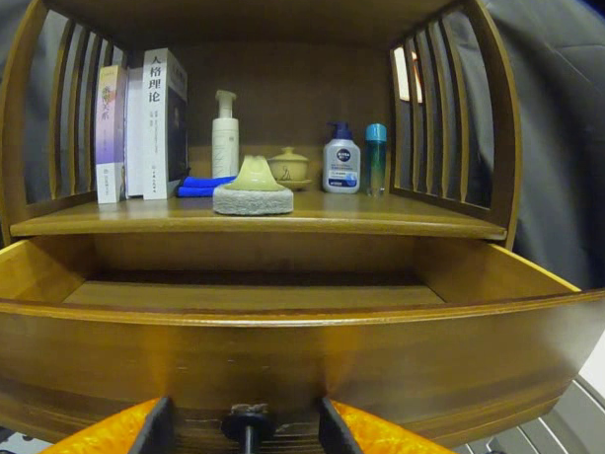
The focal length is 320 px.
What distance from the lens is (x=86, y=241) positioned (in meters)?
0.383

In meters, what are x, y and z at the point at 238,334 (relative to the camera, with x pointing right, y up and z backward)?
(-0.024, -0.047, -0.117)

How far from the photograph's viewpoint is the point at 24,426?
0.107m

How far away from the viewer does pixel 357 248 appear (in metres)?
0.473

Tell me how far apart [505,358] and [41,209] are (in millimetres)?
477

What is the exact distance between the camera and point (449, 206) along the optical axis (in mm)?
424

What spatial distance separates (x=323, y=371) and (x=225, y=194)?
20.6 centimetres

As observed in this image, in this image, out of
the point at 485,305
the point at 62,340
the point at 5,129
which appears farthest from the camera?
the point at 5,129

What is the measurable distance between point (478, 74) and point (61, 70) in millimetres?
952

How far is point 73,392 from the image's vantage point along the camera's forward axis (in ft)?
0.361

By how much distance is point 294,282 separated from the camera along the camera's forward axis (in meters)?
0.425

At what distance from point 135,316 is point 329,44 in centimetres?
67.4

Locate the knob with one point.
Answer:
(247, 452)

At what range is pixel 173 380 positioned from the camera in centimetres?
11.6

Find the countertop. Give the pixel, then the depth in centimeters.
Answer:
[258, 216], 27.5 centimeters

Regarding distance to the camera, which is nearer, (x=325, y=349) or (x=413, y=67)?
(x=325, y=349)

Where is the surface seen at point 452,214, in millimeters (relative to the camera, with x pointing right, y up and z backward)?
(190, 24, -379)

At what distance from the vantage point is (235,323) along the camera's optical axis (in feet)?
0.382

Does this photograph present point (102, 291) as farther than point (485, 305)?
Yes
